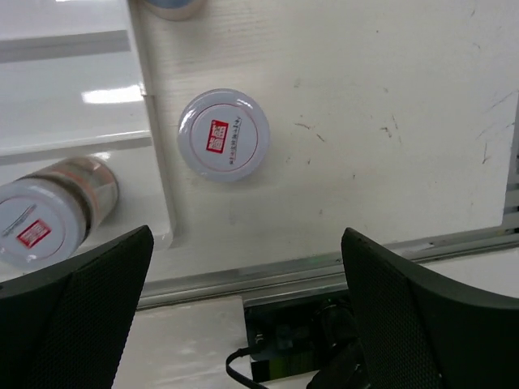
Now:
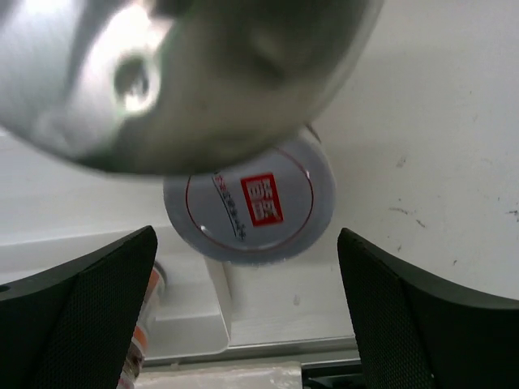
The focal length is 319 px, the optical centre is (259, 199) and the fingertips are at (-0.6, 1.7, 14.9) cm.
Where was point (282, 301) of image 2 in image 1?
[221, 220]
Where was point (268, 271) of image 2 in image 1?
[208, 185]
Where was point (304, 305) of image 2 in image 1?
[239, 226]
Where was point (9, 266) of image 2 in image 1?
out of view
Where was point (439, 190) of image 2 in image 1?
[328, 108]
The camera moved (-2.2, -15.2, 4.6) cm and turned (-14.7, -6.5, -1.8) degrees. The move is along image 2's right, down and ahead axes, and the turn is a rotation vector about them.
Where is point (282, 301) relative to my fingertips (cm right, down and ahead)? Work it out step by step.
In image 1: (221, 220)
Lens distortion: small
Without the rotation = (221, 220) rotated by (14.7, 6.5, 1.8) degrees = (258, 137)
Parallax in y = 137 - 301 = -164 px
Pixels from centre = 137 - 199 = -62 px
Depth = (focal length * move down - pixels from centre * move ahead) / parallax = (319 * (-15.2) - (-62) * 4.6) / (-164) = (-4848.8 - (-285.2)) / (-164) = -4563.6 / (-164) = 27.8 cm
Right of the camera = (x - centre x) * depth / focal length = (282 - 259) * 27.8 / 319 = 2.0 cm
Down from the camera = (y - centre y) * depth / focal length = (301 - 199) * 27.8 / 319 = 8.9 cm
Offset = (right, down, depth) - fingertips = (2.0, 8.9, 27.8) - (-0.6, 1.7, 14.9) = (2.6, 7.2, 12.9) cm
Between the fingers? no
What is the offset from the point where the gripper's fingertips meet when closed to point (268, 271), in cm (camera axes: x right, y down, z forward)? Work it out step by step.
In image 1: (208, 185)
Lens distortion: small
Without the rotation = (208, 185) rotated by (14.7, 6.5, 1.8) degrees = (245, 100)
Parallax in y = 100 - 271 = -171 px
Pixels from centre = 100 - 199 = -99 px
Depth = (focal length * move down - pixels from centre * move ahead) / parallax = (319 * (-15.2) - (-99) * 4.6) / (-171) = (-4848.8 - (-455.4)) / (-171) = -4393.4 / (-171) = 25.7 cm
Right of the camera = (x - centre x) * depth / focal length = (268 - 259) * 25.7 / 319 = 0.7 cm
Down from the camera = (y - centre y) * depth / focal length = (271 - 199) * 25.7 / 319 = 5.8 cm
Offset = (right, down, depth) - fingertips = (0.7, 5.8, 25.7) - (-0.6, 1.7, 14.9) = (1.3, 4.1, 10.8) cm
Between the fingers? no
